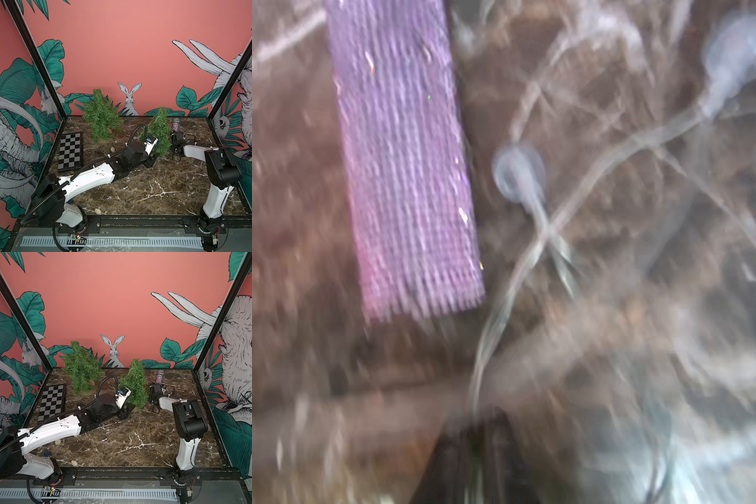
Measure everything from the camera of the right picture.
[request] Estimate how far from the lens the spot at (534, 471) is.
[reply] 94mm
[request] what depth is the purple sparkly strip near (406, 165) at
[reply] 76mm
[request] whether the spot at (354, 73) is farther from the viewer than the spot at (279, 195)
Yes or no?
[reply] no
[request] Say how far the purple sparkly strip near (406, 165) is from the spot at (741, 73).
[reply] 112mm
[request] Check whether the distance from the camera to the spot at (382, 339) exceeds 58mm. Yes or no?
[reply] yes
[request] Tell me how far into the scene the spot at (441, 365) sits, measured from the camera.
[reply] 100mm
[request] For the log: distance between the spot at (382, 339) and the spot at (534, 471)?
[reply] 68mm
